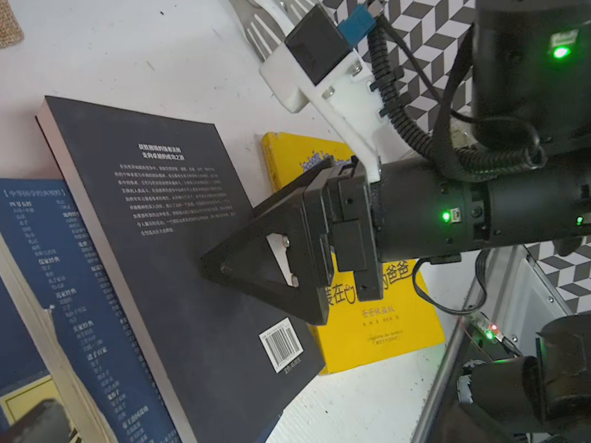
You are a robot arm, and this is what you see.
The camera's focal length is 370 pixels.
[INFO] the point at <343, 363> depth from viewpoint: 32.4 centimetres.
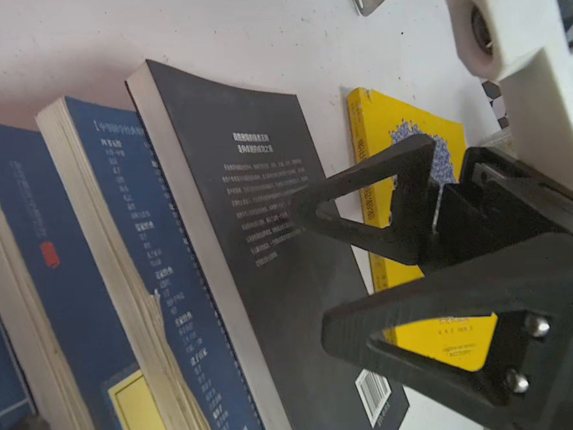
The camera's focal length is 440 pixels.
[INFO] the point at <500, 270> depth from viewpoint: 14.4 centimetres.
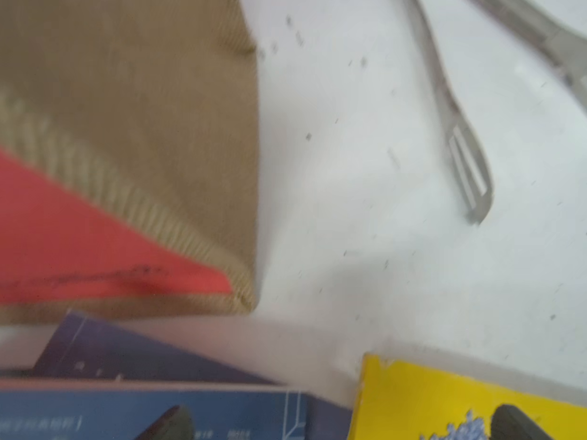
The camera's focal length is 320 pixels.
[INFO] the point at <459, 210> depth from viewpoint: 19.1 centimetres.
